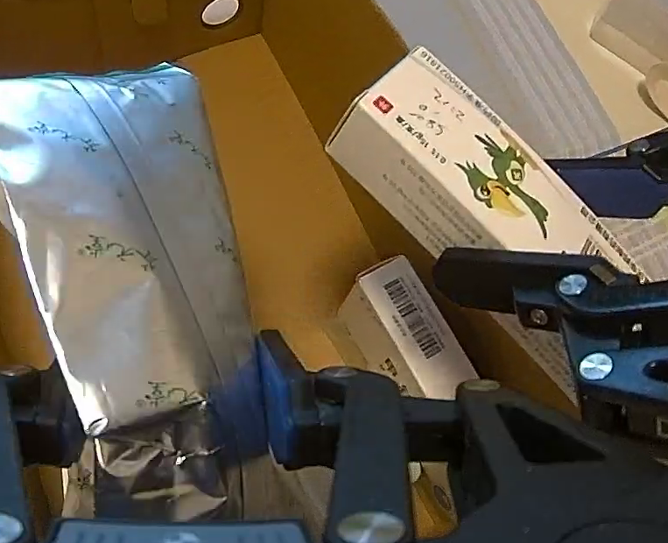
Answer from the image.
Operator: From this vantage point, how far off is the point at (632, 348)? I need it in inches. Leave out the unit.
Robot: 5.4
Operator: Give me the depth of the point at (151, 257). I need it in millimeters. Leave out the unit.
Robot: 120
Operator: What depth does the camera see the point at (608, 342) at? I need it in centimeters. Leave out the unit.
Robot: 14.0
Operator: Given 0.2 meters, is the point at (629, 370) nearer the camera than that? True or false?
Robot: True
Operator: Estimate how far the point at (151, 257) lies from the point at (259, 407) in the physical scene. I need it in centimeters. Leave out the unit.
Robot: 3.7
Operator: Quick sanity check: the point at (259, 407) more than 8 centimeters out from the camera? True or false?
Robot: True
